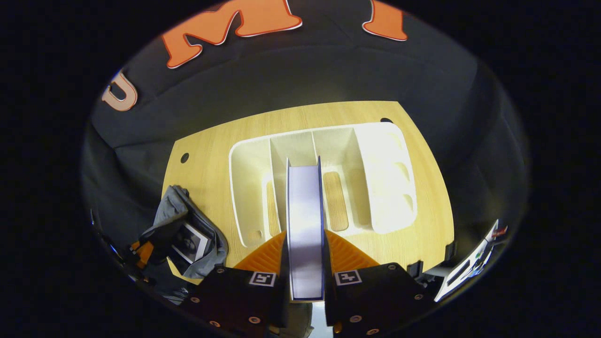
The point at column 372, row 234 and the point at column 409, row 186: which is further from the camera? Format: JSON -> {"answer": "point at column 372, row 234"}
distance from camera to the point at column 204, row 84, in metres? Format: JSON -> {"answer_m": 0.322}
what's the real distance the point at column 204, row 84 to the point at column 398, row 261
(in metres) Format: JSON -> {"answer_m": 0.833}
